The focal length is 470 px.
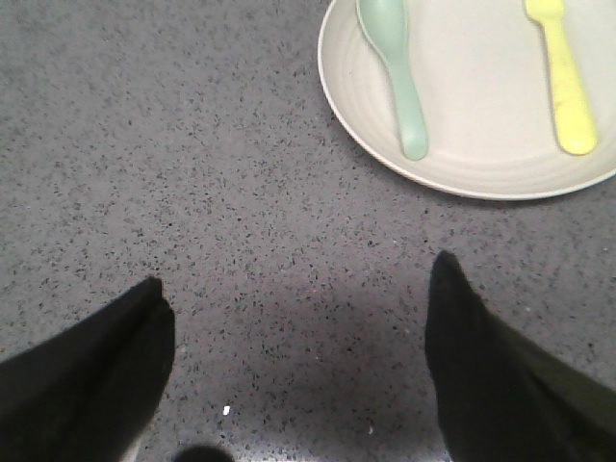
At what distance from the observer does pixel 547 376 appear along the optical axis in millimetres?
75

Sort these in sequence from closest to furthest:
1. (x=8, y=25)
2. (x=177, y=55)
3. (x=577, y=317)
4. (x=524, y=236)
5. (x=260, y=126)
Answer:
(x=577, y=317) → (x=524, y=236) → (x=260, y=126) → (x=177, y=55) → (x=8, y=25)

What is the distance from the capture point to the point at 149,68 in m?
0.370

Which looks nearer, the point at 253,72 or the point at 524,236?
the point at 524,236

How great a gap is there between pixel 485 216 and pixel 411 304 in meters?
0.073

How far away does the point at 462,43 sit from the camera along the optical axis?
0.346 metres

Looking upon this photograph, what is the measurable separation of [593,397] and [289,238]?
9.28 inches

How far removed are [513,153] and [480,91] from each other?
0.052 m

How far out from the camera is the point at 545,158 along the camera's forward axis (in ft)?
0.985

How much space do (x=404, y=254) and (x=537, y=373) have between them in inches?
8.32

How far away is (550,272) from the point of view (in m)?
0.273

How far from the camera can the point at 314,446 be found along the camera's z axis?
25.0 centimetres

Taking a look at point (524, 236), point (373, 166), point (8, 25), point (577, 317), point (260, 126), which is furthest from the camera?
point (8, 25)

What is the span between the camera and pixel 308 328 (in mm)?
275

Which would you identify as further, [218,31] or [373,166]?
[218,31]

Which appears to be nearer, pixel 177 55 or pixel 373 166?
pixel 373 166

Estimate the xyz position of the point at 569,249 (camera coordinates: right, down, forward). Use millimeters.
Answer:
(152, 23, 277)

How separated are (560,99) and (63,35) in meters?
0.384

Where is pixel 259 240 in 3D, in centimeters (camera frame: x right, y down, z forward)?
(-3.2, 1.9, 30.1)

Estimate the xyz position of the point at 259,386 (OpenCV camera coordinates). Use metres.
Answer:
(-0.028, 0.099, 0.265)

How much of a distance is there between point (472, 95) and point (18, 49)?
14.35 inches

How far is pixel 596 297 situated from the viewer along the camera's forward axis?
0.264 m

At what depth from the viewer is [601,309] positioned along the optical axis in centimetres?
26.1
